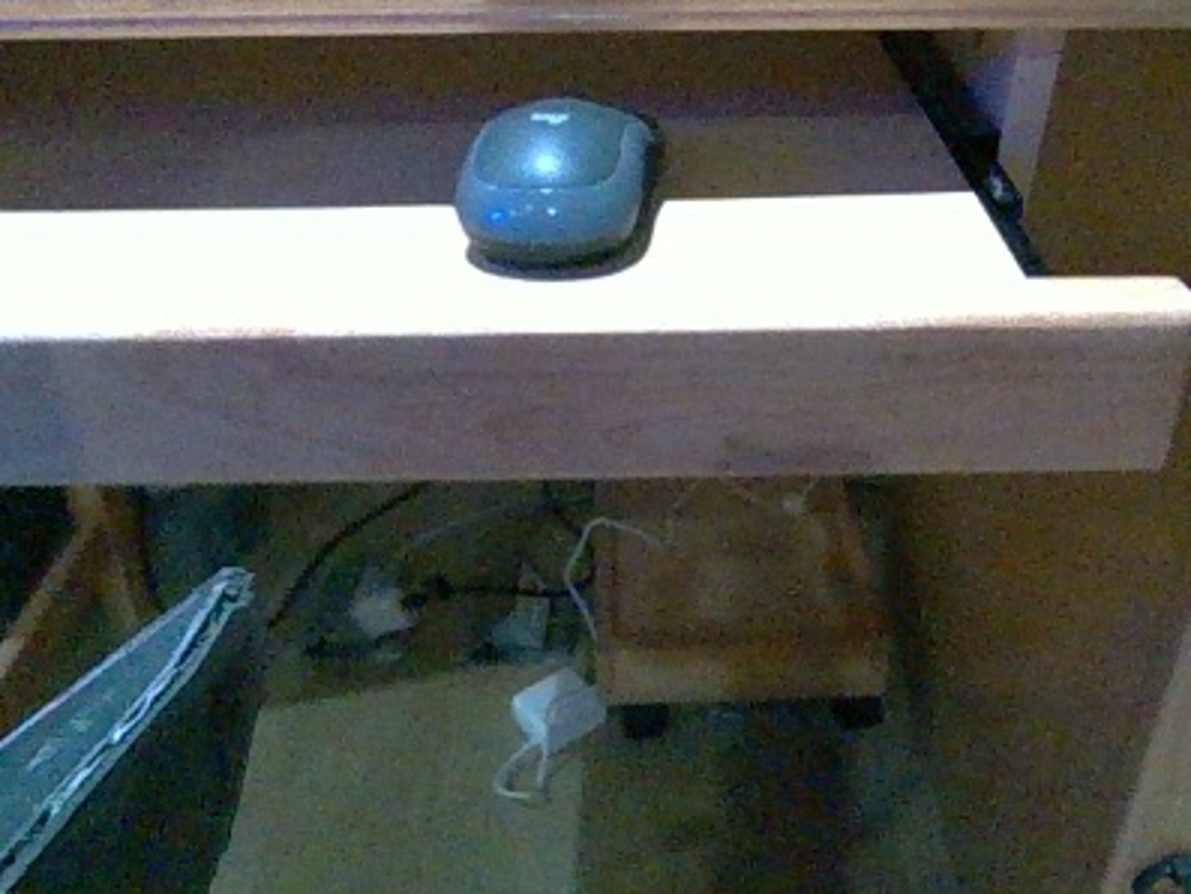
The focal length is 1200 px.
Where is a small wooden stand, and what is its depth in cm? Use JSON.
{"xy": [733, 589], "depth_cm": 106.3}
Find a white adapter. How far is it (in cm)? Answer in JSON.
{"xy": [556, 712], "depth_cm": 104.6}
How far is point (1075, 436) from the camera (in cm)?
28.9
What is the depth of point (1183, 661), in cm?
51.0
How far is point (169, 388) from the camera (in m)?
0.28
